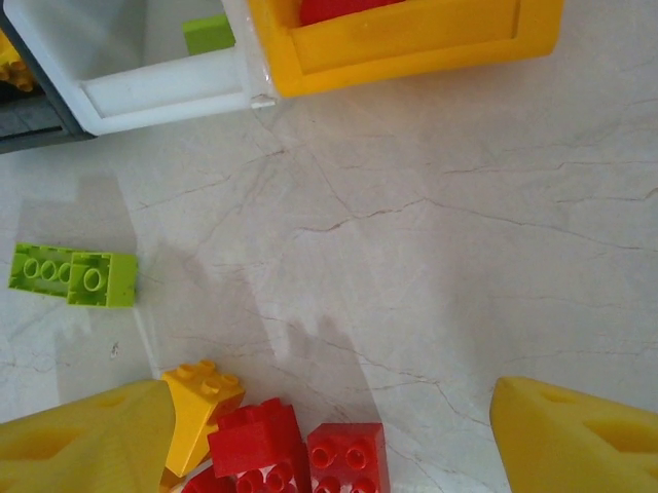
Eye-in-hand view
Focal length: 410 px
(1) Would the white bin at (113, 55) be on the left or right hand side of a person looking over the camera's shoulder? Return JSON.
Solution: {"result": "left"}
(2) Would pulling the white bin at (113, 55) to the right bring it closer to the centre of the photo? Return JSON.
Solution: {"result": "yes"}
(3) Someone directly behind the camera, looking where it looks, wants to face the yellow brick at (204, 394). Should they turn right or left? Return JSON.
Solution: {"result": "left"}
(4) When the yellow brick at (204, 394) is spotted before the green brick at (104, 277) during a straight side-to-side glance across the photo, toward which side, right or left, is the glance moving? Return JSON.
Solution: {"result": "left"}
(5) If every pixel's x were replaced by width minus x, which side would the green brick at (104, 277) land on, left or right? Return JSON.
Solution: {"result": "right"}
